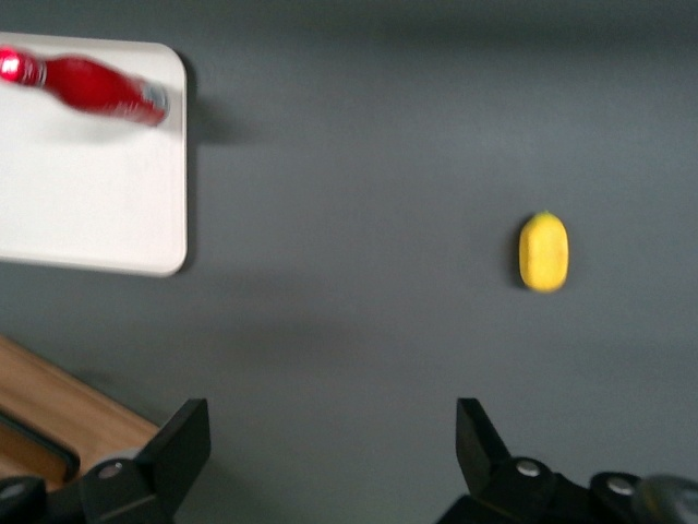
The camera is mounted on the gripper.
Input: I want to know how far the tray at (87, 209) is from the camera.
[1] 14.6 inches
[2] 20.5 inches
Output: 2
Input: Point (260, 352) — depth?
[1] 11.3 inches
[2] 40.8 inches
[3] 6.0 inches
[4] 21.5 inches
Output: 4
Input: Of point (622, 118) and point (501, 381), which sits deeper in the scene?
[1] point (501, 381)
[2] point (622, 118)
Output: 1
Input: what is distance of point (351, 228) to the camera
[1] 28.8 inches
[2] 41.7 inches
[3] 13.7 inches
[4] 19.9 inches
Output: 4
